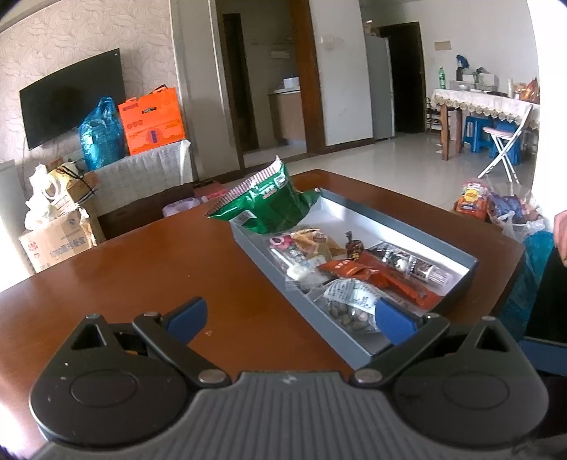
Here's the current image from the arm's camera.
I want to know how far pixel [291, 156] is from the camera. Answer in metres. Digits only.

3.012

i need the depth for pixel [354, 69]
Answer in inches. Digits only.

106.4

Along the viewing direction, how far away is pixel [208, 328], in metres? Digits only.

0.267

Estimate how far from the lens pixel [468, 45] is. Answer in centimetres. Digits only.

262.9

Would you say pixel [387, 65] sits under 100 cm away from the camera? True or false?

false

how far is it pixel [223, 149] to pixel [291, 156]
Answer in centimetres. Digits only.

98.7

